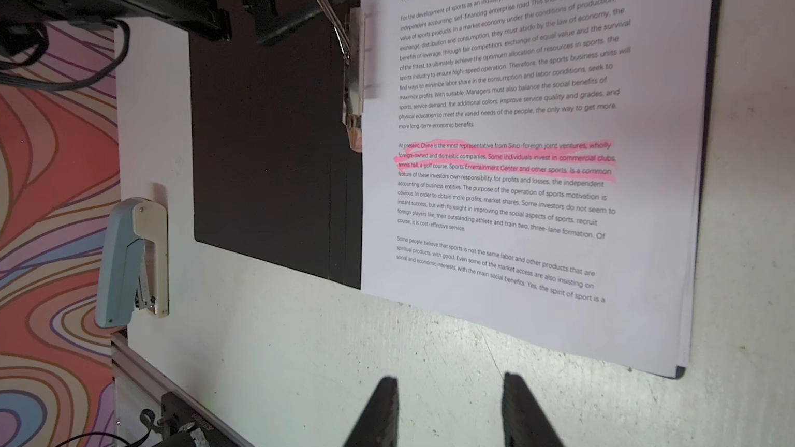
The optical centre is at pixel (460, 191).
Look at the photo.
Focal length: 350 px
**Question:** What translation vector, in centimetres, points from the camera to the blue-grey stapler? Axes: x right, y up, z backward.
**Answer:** [-39.3, -7.2, -43.0]

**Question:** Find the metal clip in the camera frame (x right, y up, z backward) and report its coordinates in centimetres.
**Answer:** [-7.5, 10.7, -27.2]

